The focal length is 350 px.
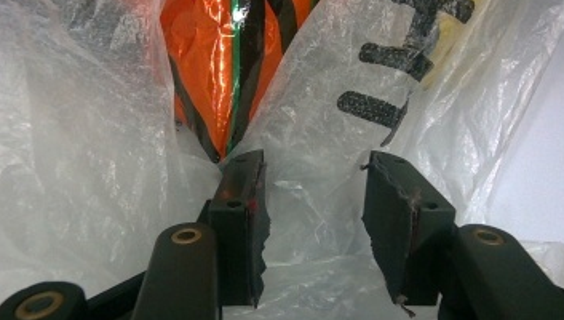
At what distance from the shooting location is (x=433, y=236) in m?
0.070

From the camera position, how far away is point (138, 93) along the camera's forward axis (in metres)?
0.128

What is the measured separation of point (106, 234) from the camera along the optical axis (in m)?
0.121

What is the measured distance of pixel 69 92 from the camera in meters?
0.128

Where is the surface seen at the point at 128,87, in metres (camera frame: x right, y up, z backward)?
(-0.056, 0.027, -0.128)

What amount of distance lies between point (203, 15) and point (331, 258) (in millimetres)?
89

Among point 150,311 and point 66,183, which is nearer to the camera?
point 150,311

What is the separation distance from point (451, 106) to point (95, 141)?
135 millimetres

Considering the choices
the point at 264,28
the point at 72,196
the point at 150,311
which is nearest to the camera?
the point at 150,311

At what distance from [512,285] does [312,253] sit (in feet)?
0.251

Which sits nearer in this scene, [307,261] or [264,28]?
[264,28]

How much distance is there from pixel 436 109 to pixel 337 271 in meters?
0.072

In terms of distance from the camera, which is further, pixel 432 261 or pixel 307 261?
pixel 307 261

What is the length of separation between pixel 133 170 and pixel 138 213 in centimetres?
1.6

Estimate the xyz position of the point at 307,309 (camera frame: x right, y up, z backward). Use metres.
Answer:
(0.009, -0.054, -0.123)

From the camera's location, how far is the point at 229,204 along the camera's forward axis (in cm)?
7.4

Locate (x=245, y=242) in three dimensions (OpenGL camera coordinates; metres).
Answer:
(-0.008, -0.017, -0.073)

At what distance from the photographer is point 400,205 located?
7.6 centimetres

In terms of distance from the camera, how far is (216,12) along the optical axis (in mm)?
93

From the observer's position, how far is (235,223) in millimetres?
72

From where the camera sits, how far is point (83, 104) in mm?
128

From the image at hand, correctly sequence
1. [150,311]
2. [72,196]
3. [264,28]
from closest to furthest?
[150,311] < [264,28] < [72,196]
